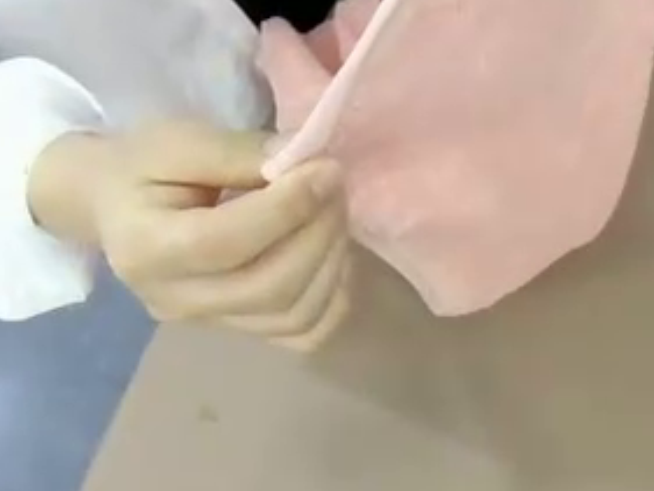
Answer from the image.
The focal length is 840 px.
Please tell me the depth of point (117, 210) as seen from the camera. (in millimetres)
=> Depth: 341 millimetres.
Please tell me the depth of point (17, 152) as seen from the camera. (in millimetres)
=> Depth: 408 millimetres.
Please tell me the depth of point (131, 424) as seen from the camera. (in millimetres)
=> Depth: 780 millimetres.
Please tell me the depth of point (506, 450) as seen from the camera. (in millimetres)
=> Depth: 614 millimetres.
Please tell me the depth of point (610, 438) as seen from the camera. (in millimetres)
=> Depth: 582 millimetres.
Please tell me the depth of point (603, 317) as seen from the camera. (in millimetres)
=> Depth: 615 millimetres.
